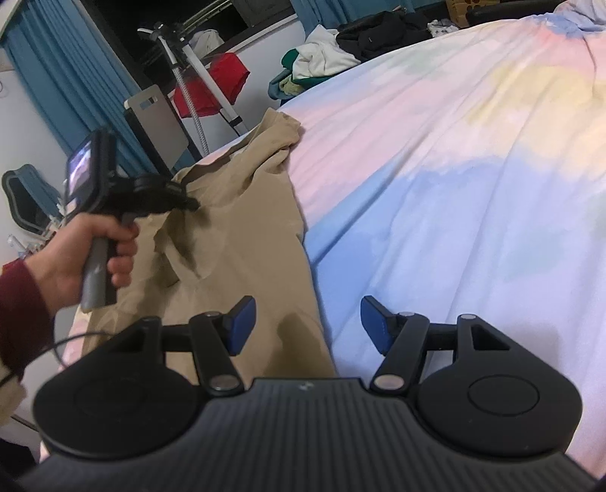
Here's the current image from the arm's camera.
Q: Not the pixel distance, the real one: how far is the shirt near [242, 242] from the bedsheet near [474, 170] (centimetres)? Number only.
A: 24.2
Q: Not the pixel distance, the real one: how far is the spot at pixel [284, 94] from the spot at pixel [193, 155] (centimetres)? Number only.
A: 55.1
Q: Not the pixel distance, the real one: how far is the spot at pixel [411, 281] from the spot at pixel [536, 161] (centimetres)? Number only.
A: 17.2
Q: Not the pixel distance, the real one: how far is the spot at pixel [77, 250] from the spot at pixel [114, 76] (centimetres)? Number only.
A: 173.7
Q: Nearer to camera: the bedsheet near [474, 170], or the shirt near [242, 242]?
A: bedsheet
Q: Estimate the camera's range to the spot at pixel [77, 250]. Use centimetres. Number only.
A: 21.4
